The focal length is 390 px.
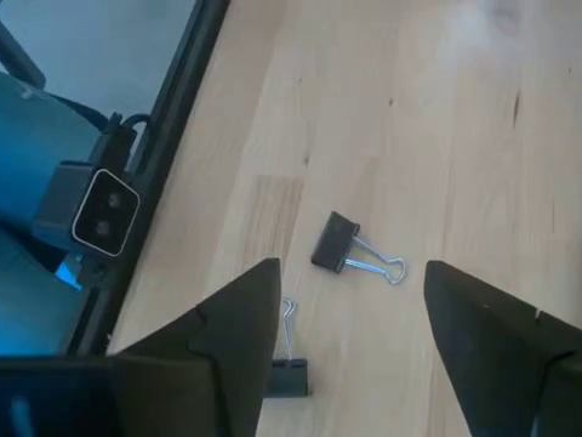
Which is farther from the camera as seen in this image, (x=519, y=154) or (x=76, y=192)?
(x=519, y=154)

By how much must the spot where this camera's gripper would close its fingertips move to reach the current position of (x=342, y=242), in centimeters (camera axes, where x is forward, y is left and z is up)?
(13.0, -1.3, 0.4)

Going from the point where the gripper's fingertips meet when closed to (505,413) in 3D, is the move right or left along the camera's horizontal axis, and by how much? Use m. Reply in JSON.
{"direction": "right", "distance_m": 0.019}

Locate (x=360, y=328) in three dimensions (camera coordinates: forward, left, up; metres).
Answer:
(0.228, -0.041, -0.064)

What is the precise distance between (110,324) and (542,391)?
0.249 meters

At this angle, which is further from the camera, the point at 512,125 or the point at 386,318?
the point at 512,125

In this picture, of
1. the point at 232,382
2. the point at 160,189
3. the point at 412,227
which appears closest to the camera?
the point at 232,382

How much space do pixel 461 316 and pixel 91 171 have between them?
20.6 cm

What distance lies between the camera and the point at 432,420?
20.6 centimetres

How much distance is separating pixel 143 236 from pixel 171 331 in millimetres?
218

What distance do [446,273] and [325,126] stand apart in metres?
0.204

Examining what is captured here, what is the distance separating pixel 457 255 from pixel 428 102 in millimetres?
113

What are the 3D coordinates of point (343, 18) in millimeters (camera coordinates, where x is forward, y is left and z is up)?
(312, -43, 161)

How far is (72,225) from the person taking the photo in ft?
0.695

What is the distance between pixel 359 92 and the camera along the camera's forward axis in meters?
0.285

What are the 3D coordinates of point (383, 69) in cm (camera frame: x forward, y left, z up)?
(28.9, -7.0, 11.2)

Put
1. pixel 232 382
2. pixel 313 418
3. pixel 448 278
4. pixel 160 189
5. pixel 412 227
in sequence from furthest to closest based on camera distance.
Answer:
pixel 160 189
pixel 412 227
pixel 313 418
pixel 448 278
pixel 232 382

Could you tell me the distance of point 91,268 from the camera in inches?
10.08

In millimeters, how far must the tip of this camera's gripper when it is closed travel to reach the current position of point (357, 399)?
136

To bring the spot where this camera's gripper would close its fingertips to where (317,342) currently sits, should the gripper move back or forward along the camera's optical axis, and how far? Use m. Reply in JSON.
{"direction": "forward", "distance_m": 0.121}

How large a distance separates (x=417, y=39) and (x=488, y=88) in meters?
0.066

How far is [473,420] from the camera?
7.8cm

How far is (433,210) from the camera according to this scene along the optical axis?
9.69 inches

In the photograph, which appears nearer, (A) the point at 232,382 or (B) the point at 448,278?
(A) the point at 232,382

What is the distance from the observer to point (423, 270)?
235 mm

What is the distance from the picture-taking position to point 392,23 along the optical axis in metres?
0.303

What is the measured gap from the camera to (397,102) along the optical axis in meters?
0.278
